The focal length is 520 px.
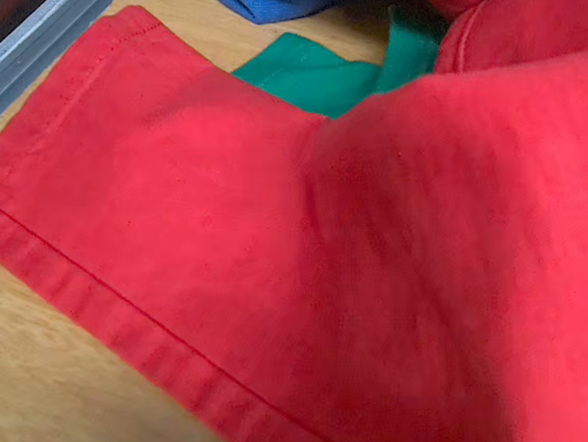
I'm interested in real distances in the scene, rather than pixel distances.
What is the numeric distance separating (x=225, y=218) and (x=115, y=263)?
0.04 m

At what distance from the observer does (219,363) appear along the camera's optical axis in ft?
0.58

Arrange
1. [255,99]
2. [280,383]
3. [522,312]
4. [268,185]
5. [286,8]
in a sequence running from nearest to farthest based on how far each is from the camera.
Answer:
[522,312] → [280,383] → [268,185] → [255,99] → [286,8]

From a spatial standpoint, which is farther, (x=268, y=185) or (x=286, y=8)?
(x=286, y=8)

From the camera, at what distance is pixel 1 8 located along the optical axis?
12.15 inches

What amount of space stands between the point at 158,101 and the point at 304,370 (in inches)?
5.66

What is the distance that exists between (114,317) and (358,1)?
0.24 metres

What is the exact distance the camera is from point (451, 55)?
192mm

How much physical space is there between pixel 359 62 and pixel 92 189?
0.502ft

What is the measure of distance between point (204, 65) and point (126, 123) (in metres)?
0.06

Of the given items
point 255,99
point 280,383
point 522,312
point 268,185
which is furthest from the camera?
point 255,99

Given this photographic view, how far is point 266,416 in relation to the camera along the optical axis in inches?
6.60

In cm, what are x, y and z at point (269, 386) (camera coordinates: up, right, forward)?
(-5.0, -0.8, 17.1)

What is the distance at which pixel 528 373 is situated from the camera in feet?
0.33

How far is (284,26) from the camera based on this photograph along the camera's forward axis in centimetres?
30.6

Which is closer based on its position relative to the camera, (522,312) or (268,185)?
(522,312)

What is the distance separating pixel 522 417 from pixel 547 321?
1.7 centimetres

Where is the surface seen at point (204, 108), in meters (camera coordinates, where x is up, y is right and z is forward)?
(0.049, -0.042, 0.239)

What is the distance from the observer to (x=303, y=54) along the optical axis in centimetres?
28.6

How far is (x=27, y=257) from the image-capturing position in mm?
199

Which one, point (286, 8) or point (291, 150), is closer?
point (291, 150)

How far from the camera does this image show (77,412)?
166 millimetres

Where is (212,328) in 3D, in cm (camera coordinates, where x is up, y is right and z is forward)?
(-3.5, -2.9, 18.3)
